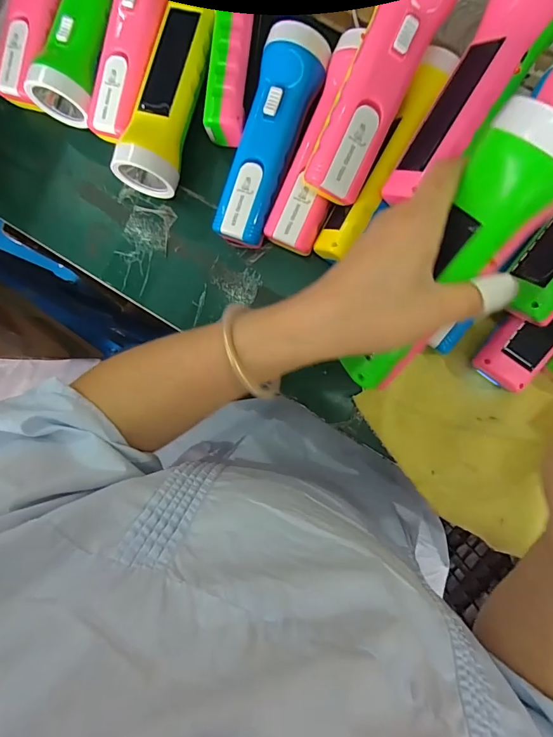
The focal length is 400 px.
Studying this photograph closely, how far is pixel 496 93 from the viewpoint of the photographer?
0.260m

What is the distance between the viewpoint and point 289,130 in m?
0.319

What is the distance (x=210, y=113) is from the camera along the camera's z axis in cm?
32.2

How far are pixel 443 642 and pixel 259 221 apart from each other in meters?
0.313

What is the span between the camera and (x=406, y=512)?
0.396 meters

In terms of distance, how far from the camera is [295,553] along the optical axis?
221mm

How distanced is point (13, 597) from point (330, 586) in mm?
141

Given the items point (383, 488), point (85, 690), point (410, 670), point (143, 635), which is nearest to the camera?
point (85, 690)

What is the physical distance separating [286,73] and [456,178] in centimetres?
18.9

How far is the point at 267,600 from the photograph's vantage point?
0.186 m

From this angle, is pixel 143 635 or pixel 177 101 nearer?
pixel 143 635

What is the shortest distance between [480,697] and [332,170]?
324mm

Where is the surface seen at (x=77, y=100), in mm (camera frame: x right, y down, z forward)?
(-168, -226, 337)

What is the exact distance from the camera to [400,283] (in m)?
0.199

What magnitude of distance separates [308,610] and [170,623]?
0.065 meters

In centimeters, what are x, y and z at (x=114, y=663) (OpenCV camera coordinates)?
(-5.8, 10.6, 14.4)

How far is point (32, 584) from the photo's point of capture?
155 millimetres

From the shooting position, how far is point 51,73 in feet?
1.069

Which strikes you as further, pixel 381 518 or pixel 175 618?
pixel 381 518

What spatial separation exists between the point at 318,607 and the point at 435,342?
0.206 m

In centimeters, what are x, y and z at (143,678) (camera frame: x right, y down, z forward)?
(-4.8, 11.2, 14.5)

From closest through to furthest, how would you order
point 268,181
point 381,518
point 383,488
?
point 268,181, point 381,518, point 383,488

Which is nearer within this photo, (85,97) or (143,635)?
(143,635)
